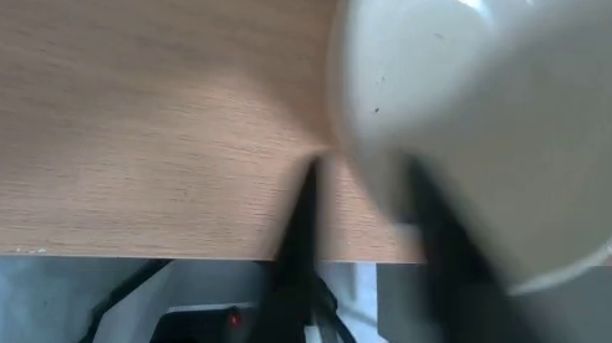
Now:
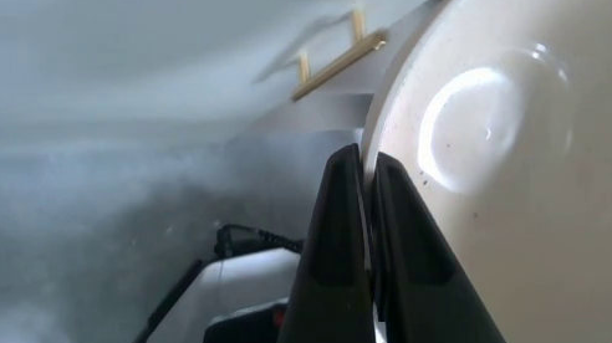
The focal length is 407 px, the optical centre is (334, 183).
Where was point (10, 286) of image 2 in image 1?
out of view
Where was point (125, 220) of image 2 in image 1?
hidden
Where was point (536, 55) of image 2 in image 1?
out of view
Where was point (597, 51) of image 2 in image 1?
out of view
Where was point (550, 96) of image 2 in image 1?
out of view
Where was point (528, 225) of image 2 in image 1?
out of view
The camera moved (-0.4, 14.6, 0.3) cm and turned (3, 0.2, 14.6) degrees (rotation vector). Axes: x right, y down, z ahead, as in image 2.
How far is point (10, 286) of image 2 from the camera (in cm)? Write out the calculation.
Same point in image 1: out of view, so can't triangulate
Estimated depth ≈ 71.5 cm
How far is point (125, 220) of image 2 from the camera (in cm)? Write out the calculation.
Same point in image 1: hidden, so can't triangulate
Estimated depth ≈ 79.7 cm
